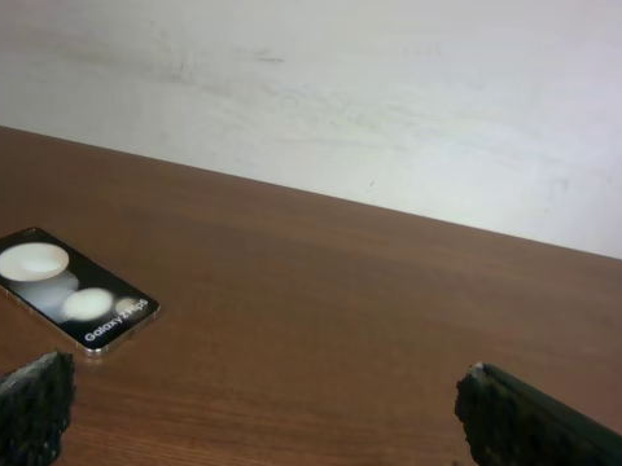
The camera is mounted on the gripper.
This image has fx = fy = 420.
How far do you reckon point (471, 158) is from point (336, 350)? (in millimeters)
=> ~386 millimetres
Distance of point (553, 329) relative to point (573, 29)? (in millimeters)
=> ~362 millimetres
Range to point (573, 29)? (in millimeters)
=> ~535 millimetres
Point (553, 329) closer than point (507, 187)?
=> Yes
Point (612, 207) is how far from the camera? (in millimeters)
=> ~656 millimetres
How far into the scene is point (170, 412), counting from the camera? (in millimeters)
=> ~267 millimetres
